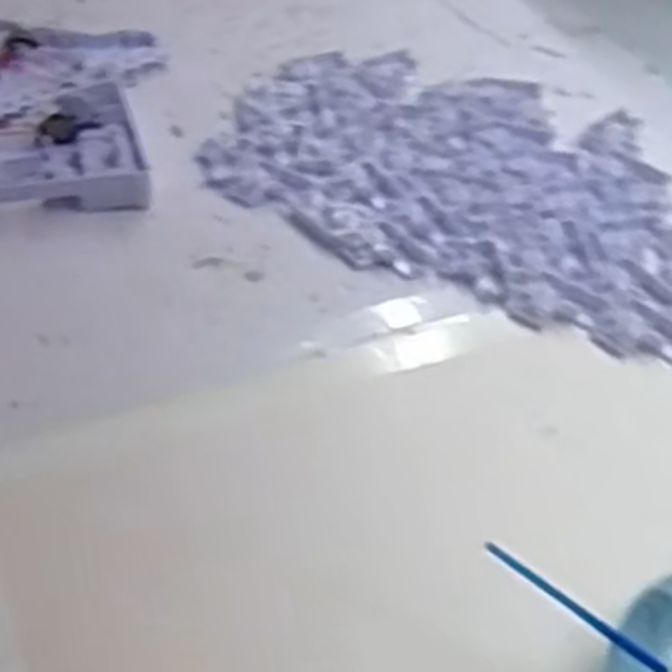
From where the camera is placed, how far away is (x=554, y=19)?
0.907 metres

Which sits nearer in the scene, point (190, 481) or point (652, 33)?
point (190, 481)

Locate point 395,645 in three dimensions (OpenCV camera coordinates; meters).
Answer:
(0.025, 0.135, 0.505)

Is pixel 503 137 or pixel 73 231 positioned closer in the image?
pixel 73 231

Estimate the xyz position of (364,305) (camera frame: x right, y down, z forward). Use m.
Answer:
(0.016, -0.017, 0.658)

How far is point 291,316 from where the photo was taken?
65.0 cm

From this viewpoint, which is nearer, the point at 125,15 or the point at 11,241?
the point at 11,241

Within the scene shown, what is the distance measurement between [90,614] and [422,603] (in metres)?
0.148

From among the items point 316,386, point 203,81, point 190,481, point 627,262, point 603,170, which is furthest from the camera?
point 203,81

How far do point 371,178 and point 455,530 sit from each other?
10.67 inches

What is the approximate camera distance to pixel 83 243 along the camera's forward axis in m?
0.689

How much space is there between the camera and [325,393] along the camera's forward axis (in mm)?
605

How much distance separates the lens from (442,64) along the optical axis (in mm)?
854

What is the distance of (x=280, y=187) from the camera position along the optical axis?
72.8 centimetres

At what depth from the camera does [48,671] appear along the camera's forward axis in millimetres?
474

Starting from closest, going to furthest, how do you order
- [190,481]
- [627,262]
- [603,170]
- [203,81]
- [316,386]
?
1. [190,481]
2. [316,386]
3. [627,262]
4. [603,170]
5. [203,81]

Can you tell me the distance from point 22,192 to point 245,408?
21.8 centimetres

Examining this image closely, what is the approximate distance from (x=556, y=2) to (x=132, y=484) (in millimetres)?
574

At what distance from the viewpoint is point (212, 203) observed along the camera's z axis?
71.9cm

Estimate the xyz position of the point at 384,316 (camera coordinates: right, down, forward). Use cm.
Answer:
(2.7, -1.1, 65.0)

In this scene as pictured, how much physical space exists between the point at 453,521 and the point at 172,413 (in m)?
0.151

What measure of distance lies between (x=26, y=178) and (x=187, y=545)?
28.0cm

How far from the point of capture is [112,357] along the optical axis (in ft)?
2.025
